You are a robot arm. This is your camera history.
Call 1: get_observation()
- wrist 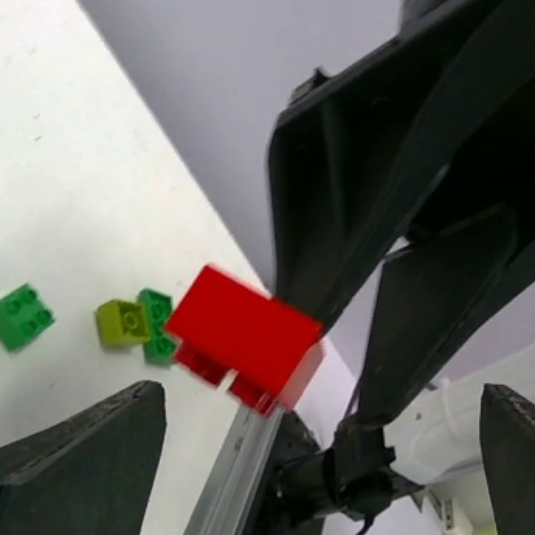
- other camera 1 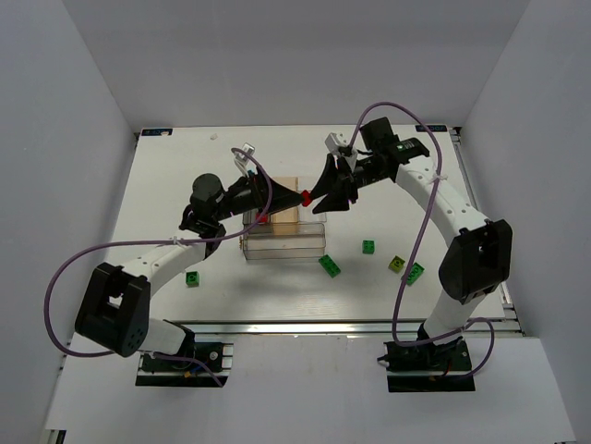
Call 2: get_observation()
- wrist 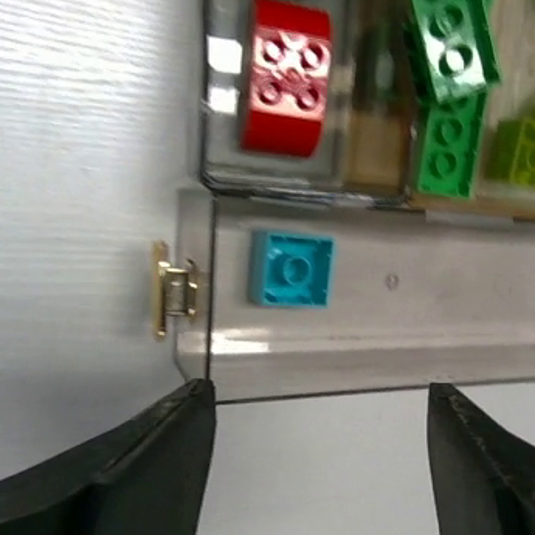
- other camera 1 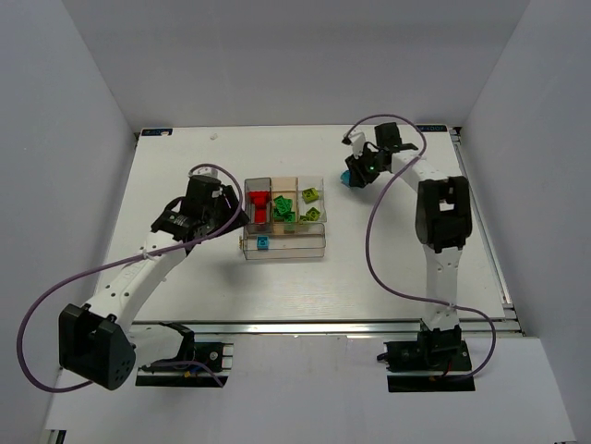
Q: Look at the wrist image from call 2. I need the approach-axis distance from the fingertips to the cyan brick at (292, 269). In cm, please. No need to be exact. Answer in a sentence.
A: I'd say 12 cm.
